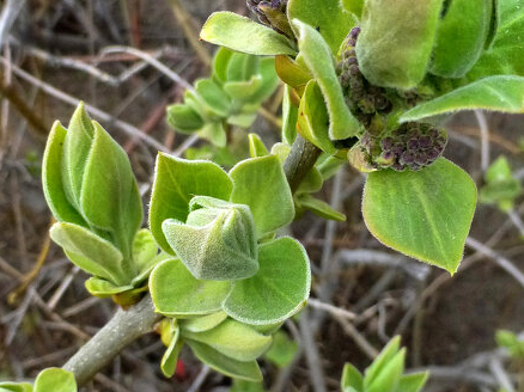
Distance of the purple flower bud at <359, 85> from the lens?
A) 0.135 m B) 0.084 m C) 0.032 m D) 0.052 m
A)
